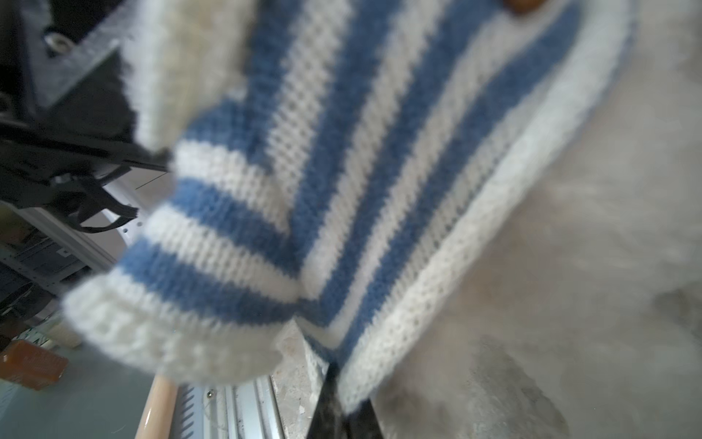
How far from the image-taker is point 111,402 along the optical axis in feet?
1.210

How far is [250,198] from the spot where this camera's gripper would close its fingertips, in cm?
7.4

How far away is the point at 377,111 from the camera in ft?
0.165

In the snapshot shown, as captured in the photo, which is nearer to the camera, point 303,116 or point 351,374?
point 303,116

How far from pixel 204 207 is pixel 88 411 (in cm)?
54.0

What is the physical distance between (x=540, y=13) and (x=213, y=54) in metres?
0.064

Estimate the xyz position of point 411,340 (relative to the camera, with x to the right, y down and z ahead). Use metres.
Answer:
(0.019, 0.025, 0.064)

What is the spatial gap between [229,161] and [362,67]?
3.2cm

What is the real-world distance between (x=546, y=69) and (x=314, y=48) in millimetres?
47

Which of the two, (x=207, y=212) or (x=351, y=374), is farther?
(x=351, y=374)

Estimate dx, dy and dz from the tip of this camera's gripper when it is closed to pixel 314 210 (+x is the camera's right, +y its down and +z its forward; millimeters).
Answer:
(-5, -56, -37)

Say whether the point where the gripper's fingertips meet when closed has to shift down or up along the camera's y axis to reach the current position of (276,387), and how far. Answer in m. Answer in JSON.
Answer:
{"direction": "down", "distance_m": 0.125}

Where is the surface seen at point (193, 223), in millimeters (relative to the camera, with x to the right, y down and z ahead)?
(-30, -3, 52)

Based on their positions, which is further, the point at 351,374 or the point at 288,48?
the point at 351,374

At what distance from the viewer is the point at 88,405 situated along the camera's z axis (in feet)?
1.249

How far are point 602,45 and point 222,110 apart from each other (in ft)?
0.252

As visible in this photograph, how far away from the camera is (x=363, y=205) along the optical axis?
57 mm

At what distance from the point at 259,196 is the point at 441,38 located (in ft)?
0.151

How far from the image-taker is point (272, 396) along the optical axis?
0.300 metres

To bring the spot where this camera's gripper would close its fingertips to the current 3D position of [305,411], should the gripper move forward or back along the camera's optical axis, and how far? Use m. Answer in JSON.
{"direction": "forward", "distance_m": 0.181}

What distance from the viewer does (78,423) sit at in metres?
0.362

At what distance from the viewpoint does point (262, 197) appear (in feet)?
0.174

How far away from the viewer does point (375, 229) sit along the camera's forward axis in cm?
6.0

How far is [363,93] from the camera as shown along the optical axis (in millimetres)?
49

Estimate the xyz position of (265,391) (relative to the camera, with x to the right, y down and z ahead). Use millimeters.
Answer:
(-91, 180, 307)
